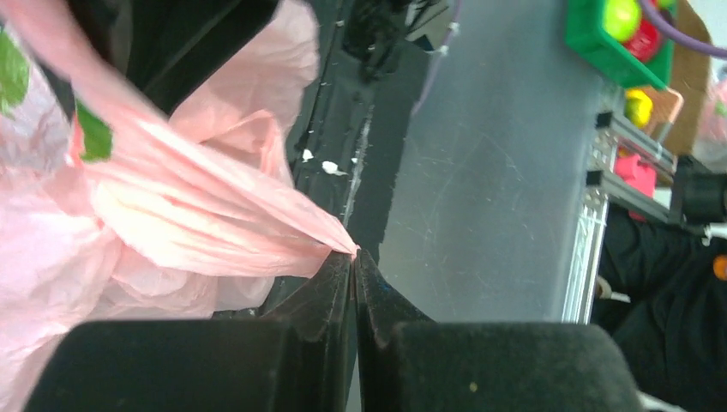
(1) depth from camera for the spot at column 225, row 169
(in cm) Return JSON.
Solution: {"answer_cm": 10.6}
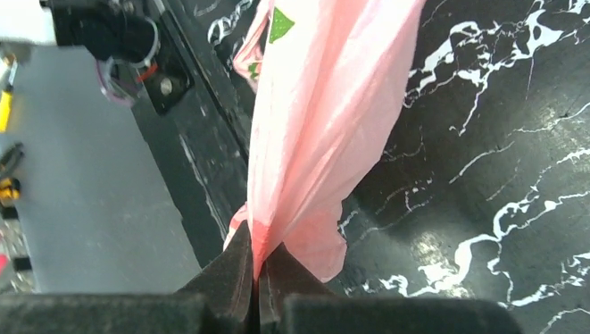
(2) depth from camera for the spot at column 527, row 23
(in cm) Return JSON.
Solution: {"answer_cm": 30.4}
